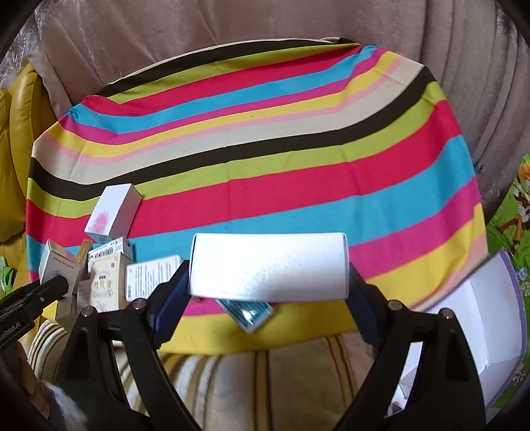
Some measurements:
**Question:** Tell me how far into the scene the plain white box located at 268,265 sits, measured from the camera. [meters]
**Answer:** Around 0.096 meters.

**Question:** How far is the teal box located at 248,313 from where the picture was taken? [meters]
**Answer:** Roughly 0.152 meters.

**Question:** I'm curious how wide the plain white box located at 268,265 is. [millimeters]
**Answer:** Around 34 millimeters across.

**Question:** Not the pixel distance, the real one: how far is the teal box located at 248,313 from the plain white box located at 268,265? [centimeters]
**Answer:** They're about 8.3 centimeters apart.

